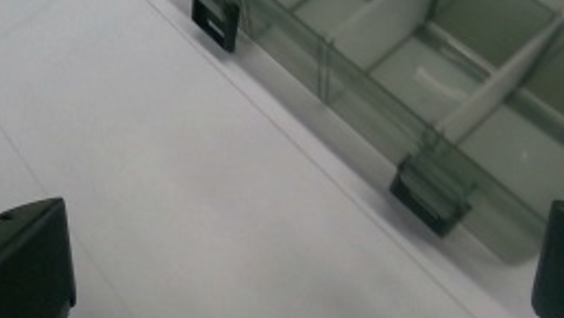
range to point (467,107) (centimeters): 15
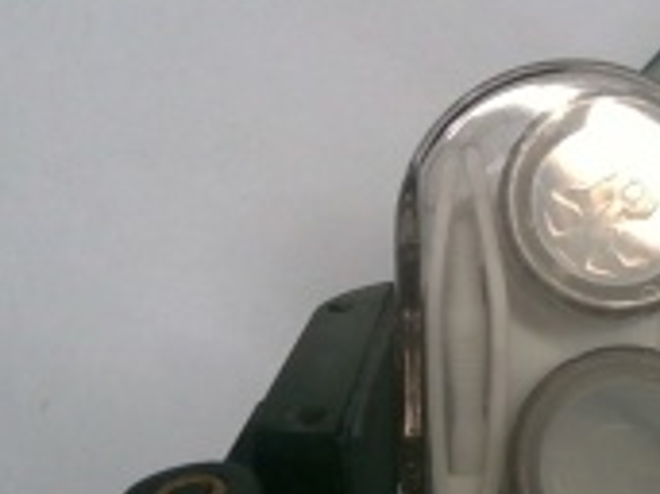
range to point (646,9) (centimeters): 17
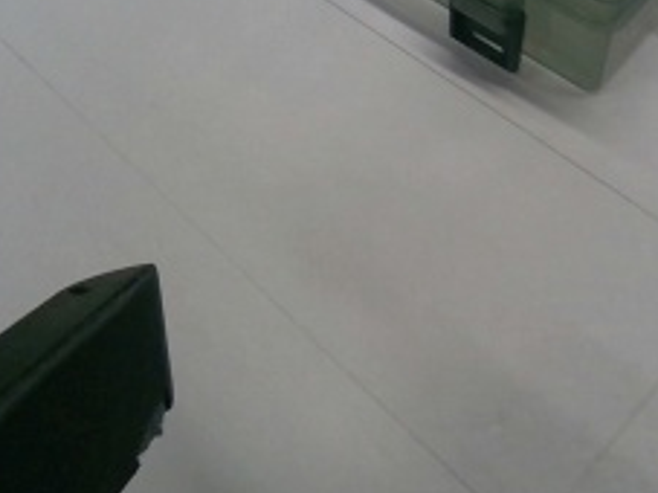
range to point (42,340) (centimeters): 7
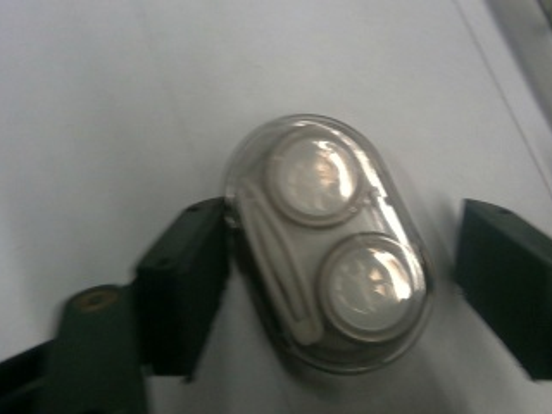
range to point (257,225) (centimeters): 9
